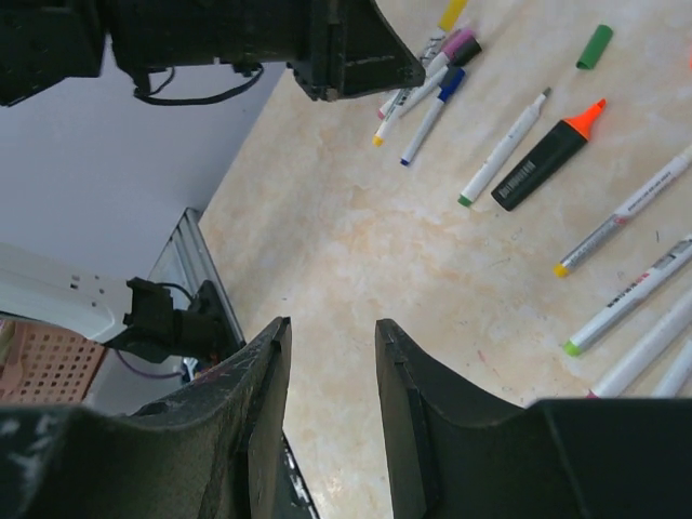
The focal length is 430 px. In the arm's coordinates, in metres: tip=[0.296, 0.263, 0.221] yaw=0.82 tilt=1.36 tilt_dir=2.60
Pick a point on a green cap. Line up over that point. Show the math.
Green cap: at (601, 37)
Spot straight below the gripper: (544, 380)
Offset right in the picture ≈ 0.091 m
Offset up in the picture ≈ 0.240 m
Picture right, in the arm's axes = (cos(yaw), sin(yaw)) = (cos(0.82), sin(0.82)) = (0.682, 0.731)
Picture up, in the arm's axes = (-sin(yaw), cos(yaw)) = (-0.731, 0.682)
Move = offset right * picture right + offset up * picture up = 0.091 * (0.682, 0.731) + 0.240 * (-0.731, 0.682) = (-0.113, 0.230) m
Target = tip + move = (0.296, 0.263) + (-0.113, 0.230) = (0.183, 0.493) m
Distance to move = sqrt((-0.113)^2 + 0.230^2) = 0.256 m
Lined up before the move (within 0.02 m)? 0.256 >= 0.02, so no
